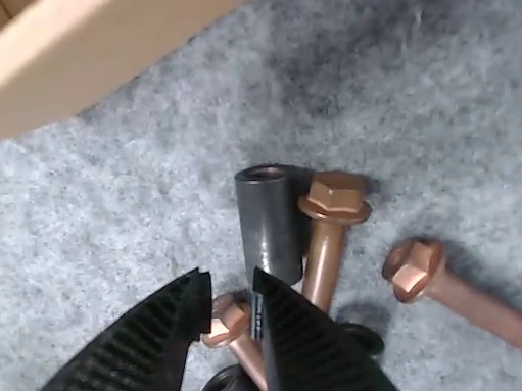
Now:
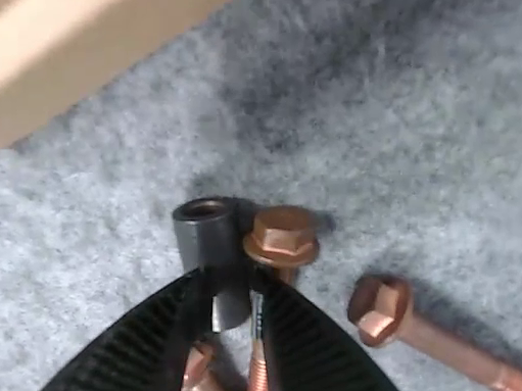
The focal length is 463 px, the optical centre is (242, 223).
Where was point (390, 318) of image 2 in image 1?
[423, 271]
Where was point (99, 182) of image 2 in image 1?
[155, 148]
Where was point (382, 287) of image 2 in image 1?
[417, 244]
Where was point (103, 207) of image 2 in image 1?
[157, 172]
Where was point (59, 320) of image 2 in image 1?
[112, 281]
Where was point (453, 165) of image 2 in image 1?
[487, 128]
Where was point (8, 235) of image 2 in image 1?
[72, 199]
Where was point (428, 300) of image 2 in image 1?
[462, 263]
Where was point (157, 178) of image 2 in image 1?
[207, 143]
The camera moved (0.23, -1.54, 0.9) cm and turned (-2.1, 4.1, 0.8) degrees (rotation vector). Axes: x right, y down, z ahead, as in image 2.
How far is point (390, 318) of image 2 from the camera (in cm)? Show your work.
Match in image 1: (423, 271)
Lens distortion: small
Without the rotation = (423, 271) rotated by (2.1, -4.1, -0.8) degrees = (386, 251)
Disparity in y = 251 - 318 = -67 px
Pixels from centre = 251 - 223 = 28 px
Depth = (focal length * move down - pixels from centre * move ahead) / disparity = (463 * (-1.54) - 28 * 0.9) / (-67) = (-713.02 - 25.2) / (-67) = -738.22 / (-67) = 11.0 cm
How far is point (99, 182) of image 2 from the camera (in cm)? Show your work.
Match in image 1: (155, 148)
Lens distortion: small
Without the rotation = (155, 148) rotated by (2.1, -4.1, -0.8) degrees = (118, 131)
Disparity in y = 131 - 182 = -51 px
Pixels from centre = 131 - 223 = -92 px
Depth = (focal length * move down - pixels from centre * move ahead) / disparity = (463 * (-1.54) - (-92) * 0.9) / (-51) = (-713.02 - (-82.8)) / (-51) = -630.22 / (-51) = 12.4 cm
